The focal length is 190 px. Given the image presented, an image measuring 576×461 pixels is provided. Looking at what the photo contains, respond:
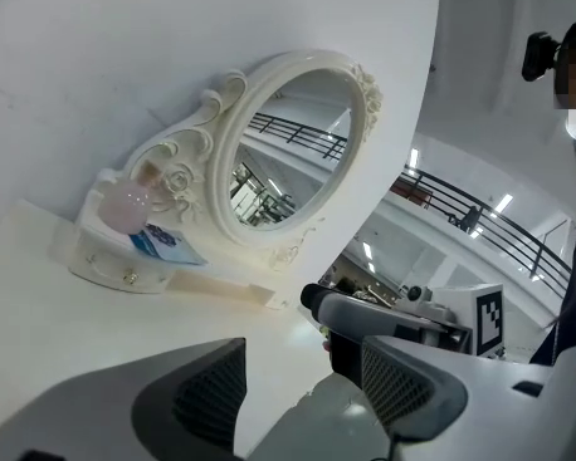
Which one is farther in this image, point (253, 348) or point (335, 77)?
point (335, 77)

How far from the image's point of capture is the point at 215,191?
1.343 ft

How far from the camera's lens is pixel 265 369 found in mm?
350

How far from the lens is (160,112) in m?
0.31

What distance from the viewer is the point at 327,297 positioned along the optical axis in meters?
0.12

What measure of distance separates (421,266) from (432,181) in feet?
5.72

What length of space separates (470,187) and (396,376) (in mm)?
5845

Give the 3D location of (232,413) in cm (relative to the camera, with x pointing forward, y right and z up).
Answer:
(8.7, -3.8, -11.2)

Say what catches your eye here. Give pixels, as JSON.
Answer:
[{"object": "bottle", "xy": [122, 207]}]

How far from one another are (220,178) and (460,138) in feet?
17.43

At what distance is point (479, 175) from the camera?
3.18 m

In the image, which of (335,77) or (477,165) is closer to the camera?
(335,77)

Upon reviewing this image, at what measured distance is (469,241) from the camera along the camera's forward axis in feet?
6.88

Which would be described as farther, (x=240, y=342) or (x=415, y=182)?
(x=415, y=182)

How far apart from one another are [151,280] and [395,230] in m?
3.48

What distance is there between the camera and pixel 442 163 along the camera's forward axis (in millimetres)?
3855

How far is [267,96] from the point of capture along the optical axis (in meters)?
0.36

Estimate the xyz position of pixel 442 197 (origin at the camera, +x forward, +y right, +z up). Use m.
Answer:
(2.909, 2.887, 0.675)
